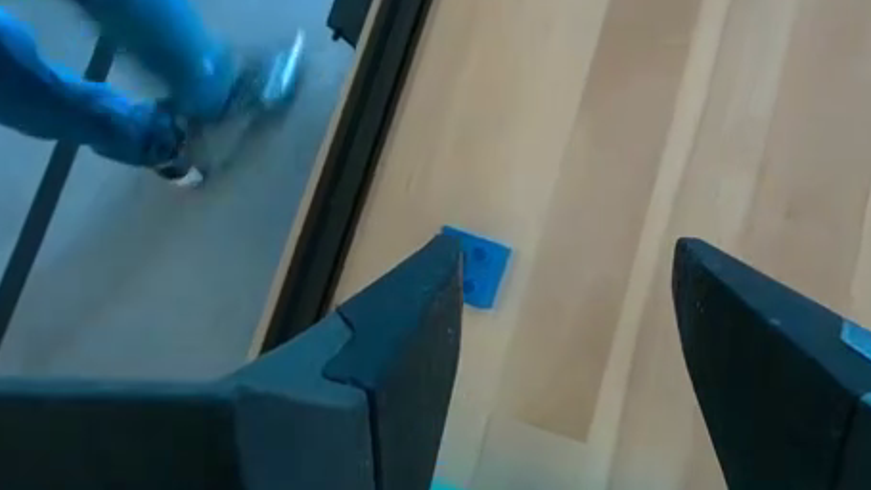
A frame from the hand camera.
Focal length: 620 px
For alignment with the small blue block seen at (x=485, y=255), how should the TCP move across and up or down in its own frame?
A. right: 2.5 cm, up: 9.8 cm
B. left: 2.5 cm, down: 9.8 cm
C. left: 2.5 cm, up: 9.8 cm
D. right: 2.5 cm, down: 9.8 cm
B.
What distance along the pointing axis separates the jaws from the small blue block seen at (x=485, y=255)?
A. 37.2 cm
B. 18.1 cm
B.
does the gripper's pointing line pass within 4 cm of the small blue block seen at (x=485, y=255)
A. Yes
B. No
B.
